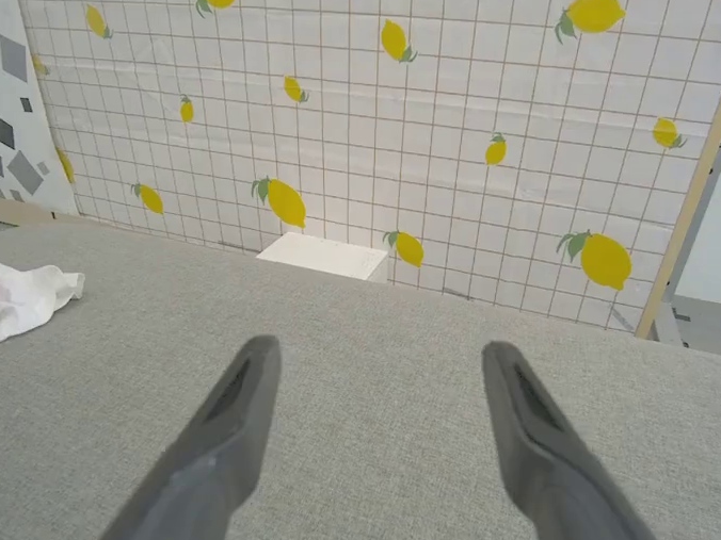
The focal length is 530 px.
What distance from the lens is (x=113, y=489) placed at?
0.819 feet

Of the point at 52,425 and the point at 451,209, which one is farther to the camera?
the point at 451,209

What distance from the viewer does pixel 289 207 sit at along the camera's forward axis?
1.060 m

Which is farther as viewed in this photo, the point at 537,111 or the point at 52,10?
the point at 52,10

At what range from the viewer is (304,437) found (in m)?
0.284

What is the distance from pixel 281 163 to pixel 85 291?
0.641m

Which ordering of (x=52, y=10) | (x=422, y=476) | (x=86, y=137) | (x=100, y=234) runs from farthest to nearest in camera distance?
(x=86, y=137)
(x=52, y=10)
(x=100, y=234)
(x=422, y=476)

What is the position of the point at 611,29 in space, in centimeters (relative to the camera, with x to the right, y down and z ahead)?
(34.2, -32.8, 73.2)

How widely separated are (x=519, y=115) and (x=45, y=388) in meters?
0.740

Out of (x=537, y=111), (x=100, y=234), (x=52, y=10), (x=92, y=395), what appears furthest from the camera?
(x=52, y=10)

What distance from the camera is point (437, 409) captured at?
0.310 m

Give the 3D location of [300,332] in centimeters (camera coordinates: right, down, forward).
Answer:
(-4.4, 4.6, 38.0)

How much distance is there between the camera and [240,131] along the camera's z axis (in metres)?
1.024

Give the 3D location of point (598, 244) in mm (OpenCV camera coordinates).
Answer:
(388, -41, 862)

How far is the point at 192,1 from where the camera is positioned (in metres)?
0.944

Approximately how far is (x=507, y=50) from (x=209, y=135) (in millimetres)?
580

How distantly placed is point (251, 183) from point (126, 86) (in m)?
0.319

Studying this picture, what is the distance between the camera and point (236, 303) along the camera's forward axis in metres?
0.415

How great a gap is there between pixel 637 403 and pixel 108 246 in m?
0.478

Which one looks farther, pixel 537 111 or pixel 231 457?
pixel 537 111

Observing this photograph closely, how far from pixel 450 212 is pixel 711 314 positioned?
574mm

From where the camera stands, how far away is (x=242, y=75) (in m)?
0.971

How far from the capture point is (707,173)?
761 mm
